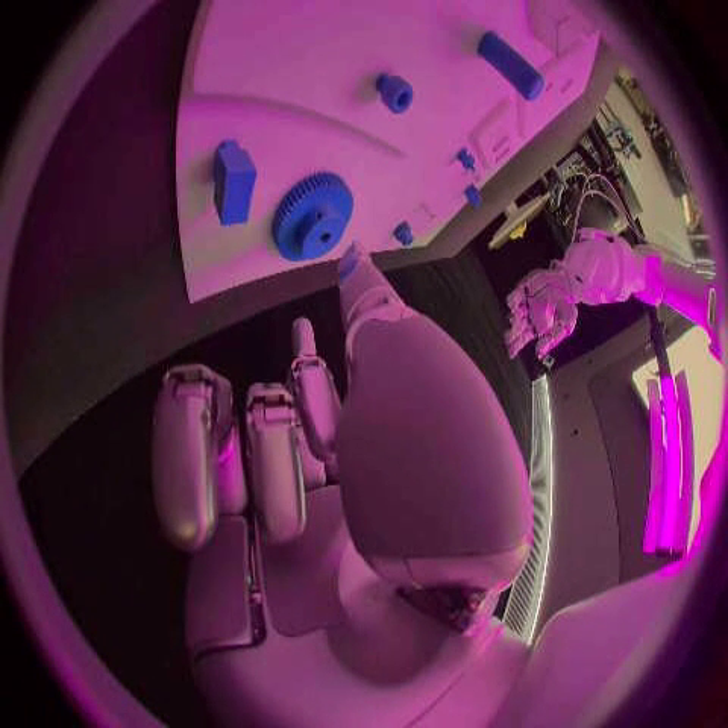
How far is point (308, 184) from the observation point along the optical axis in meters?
0.10

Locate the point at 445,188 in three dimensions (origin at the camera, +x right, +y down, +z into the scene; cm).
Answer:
(11.2, -18.1, 21.4)

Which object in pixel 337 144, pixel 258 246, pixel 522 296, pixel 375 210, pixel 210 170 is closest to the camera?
pixel 210 170

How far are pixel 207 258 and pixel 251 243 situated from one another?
0.03 metres

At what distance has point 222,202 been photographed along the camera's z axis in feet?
0.20

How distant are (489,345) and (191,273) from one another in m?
1.66

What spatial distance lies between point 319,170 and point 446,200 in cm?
22.9

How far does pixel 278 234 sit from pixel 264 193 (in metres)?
0.02

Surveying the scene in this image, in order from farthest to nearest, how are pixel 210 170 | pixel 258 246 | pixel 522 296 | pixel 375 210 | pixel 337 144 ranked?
1. pixel 522 296
2. pixel 375 210
3. pixel 258 246
4. pixel 337 144
5. pixel 210 170

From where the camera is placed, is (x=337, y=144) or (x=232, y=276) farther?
(x=232, y=276)

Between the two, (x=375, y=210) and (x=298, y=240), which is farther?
(x=375, y=210)

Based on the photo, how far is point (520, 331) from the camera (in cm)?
27.0

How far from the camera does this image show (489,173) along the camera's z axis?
0.23 m

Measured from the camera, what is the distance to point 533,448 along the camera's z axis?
4.968 feet

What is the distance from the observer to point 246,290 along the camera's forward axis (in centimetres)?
17.3

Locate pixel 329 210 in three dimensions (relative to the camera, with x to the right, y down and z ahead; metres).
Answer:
(-0.019, -0.081, 0.120)

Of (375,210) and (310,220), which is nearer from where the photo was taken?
(310,220)

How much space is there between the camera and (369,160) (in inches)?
4.72

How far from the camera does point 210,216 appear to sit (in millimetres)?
82

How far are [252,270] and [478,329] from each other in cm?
146.2

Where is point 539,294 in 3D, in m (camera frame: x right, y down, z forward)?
(0.307, -0.093, 0.260)

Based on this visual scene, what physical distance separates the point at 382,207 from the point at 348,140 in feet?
0.32

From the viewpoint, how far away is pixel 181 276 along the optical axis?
0.336 feet
